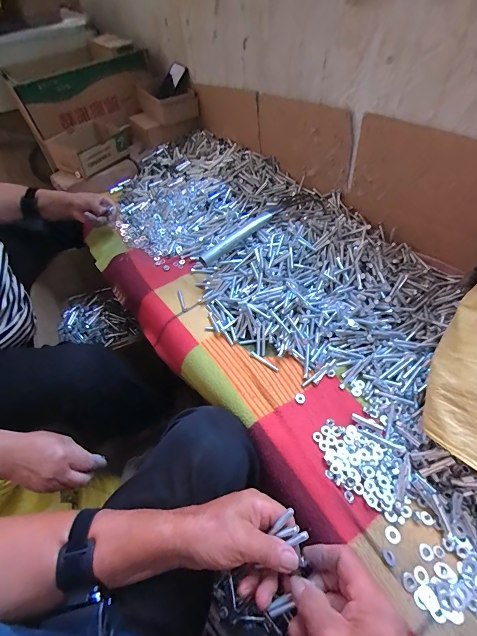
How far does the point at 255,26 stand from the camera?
65.0cm

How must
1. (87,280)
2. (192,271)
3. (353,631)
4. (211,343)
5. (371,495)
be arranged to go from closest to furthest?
1. (353,631)
2. (371,495)
3. (211,343)
4. (192,271)
5. (87,280)

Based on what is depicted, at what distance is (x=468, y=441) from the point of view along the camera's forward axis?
0.363 metres

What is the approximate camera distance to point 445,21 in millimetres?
413

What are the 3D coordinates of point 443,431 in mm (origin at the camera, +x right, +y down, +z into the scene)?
(250, 139, 377)

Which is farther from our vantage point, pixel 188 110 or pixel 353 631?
pixel 188 110

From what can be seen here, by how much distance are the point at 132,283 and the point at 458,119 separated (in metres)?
0.690

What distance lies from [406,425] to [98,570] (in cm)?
41.4

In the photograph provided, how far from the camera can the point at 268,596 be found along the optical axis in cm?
30.5

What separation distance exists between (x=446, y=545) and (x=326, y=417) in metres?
0.195

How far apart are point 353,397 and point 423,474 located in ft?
0.436

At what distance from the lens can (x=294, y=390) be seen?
506mm

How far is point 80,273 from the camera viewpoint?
3.220 feet

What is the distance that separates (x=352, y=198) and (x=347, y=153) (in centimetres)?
9.1

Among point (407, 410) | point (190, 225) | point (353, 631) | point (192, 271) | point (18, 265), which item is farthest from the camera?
point (18, 265)

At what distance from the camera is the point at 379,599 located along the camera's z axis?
259mm

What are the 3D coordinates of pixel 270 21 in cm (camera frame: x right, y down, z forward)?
(6.4, -59.5, 61.7)

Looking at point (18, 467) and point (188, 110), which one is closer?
point (18, 467)

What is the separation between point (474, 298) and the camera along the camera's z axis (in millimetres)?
413

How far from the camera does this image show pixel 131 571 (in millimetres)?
317

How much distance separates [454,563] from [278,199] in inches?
28.42

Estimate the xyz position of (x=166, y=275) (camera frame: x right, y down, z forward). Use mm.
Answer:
(-161, -95, 687)

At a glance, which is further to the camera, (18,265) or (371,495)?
(18,265)
